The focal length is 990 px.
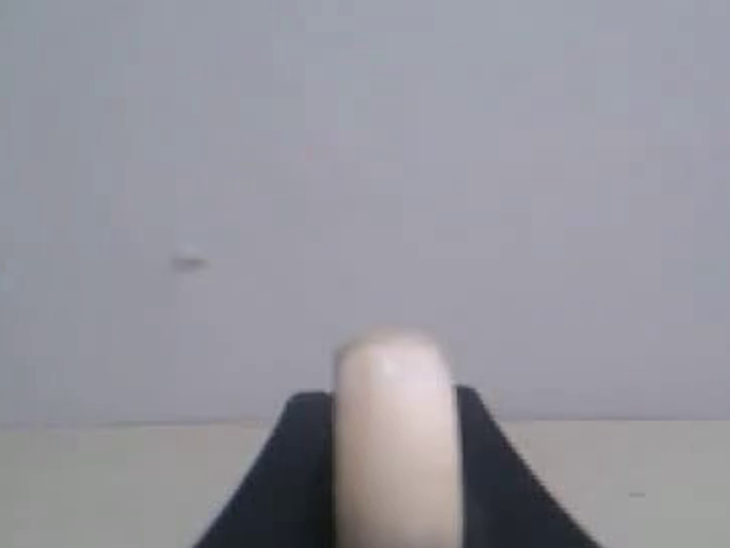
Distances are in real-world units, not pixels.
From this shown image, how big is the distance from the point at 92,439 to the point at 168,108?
274 mm

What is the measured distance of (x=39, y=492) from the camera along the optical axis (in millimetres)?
684

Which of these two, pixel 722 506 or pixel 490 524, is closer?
pixel 490 524

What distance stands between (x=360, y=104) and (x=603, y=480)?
23.3 centimetres

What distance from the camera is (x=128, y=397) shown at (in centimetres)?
71.6

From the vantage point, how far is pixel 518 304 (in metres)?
0.552

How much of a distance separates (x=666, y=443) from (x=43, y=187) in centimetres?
41.2

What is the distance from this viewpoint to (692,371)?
0.531m

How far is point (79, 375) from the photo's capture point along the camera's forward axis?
0.724 metres

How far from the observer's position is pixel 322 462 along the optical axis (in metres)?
0.099

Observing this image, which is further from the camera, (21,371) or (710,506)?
(21,371)

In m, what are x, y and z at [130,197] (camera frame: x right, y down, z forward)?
(-0.147, -0.048, 0.626)

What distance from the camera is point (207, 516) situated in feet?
1.975

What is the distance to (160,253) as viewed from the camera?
639 millimetres

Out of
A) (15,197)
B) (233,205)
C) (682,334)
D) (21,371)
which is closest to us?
(682,334)

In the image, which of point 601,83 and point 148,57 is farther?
point 148,57

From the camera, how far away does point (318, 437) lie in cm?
10.3

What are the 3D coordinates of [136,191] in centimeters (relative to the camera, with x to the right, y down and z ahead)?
(-14.3, -5.2, 62.1)

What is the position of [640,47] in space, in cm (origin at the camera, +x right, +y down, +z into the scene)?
(12.7, -10.4, 45.4)

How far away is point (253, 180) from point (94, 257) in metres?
0.146

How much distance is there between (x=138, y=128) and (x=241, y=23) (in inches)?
4.19

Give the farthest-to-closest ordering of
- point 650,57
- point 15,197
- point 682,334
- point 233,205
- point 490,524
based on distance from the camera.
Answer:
point 15,197
point 233,205
point 682,334
point 650,57
point 490,524

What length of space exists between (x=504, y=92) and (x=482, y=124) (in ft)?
0.073
